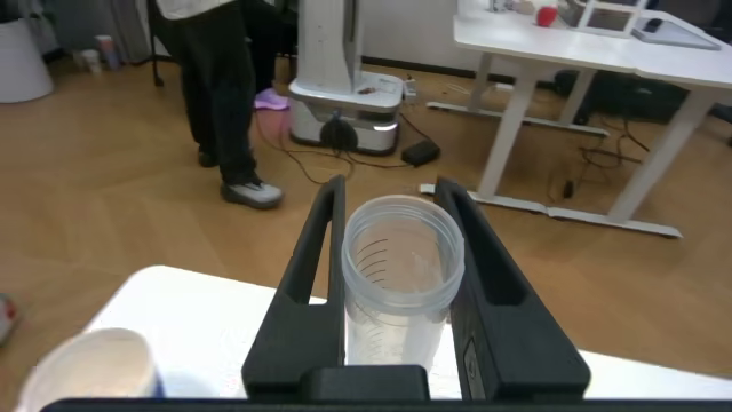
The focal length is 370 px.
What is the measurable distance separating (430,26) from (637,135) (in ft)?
5.452

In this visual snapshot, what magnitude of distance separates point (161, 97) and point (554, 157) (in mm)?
2396

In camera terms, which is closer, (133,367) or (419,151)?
(133,367)

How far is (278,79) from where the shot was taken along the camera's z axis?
266.5 centimetres

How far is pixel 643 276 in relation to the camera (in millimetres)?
1458

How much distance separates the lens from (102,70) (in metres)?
2.542

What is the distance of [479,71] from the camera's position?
227.7 centimetres

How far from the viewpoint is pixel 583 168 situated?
6.728 ft

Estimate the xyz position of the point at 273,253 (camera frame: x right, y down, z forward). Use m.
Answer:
(-0.324, 0.184, 1.396)

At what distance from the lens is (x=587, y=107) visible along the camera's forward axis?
2.495 meters

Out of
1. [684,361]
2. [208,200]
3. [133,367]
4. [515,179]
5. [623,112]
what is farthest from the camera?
[623,112]

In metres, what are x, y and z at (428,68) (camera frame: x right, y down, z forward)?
(0.573, -1.139, 3.073)

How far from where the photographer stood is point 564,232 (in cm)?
161.9

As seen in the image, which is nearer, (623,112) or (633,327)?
(633,327)

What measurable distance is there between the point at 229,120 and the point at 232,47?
0.259 m

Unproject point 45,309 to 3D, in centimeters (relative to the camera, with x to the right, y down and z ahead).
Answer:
(-98.8, 32.9, 114.8)

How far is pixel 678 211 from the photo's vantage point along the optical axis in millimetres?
1813

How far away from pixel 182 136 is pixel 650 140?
2.875 metres

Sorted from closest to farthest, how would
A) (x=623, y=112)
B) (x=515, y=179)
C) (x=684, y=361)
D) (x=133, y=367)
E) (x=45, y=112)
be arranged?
(x=133, y=367), (x=684, y=361), (x=515, y=179), (x=45, y=112), (x=623, y=112)

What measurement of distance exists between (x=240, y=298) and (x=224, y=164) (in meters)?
1.172

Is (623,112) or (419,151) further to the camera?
(623,112)

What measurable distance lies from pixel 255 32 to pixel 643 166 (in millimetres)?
1973

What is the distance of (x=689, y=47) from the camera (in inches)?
56.43
